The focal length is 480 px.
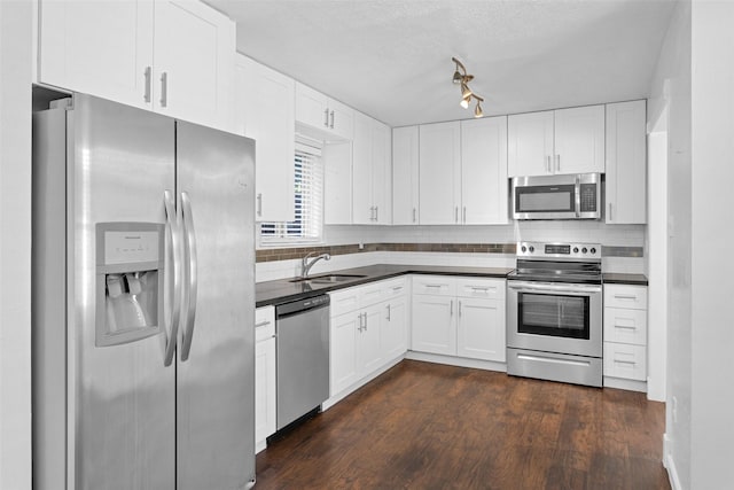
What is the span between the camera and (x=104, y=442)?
1602 mm

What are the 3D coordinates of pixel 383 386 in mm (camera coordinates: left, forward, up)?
(-140, 4016, -1187)

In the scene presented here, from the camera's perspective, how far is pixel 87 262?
5.08ft

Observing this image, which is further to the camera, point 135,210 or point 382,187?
point 382,187

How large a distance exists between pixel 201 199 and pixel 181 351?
0.63 meters

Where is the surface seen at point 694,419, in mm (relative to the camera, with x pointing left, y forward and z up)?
(-1345, 1961, -716)

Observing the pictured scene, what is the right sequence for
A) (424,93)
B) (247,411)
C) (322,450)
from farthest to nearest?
(424,93) > (322,450) > (247,411)

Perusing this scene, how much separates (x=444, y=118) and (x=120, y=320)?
12.8 ft

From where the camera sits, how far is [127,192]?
1.67 meters

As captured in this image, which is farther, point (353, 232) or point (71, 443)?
point (353, 232)

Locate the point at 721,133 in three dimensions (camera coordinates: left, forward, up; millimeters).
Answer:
(-1437, 1933, 450)

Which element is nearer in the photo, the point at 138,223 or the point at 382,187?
the point at 138,223

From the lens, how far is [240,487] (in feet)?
7.42

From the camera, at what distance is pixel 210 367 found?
206cm

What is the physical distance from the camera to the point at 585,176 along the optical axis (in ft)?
14.3

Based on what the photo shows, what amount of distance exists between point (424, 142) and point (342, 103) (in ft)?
3.96

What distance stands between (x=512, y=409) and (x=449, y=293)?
4.43 ft

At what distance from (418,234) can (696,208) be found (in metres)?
3.58

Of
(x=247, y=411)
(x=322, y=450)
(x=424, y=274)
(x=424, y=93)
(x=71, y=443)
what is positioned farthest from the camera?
(x=424, y=274)

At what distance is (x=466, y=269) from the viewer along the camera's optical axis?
4.93m

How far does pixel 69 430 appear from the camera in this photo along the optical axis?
153 centimetres

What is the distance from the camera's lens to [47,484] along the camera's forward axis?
1.57 m

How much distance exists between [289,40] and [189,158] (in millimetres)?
1285
